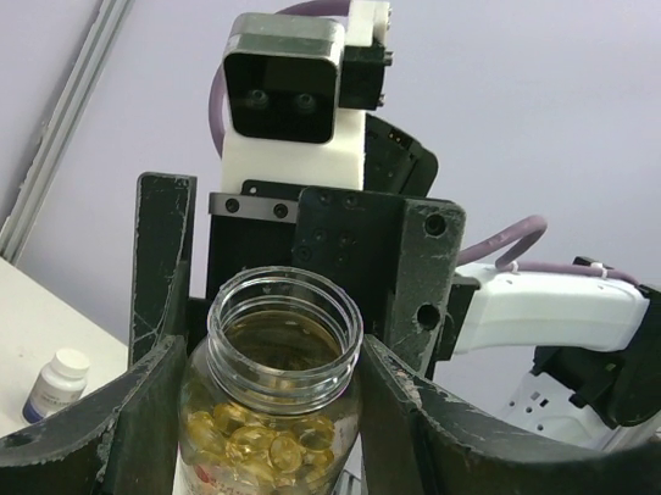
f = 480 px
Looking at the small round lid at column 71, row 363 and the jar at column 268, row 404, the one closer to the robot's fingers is the jar.
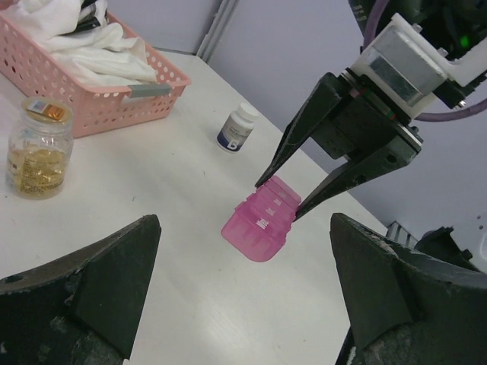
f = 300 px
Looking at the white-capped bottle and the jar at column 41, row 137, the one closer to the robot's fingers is the jar.
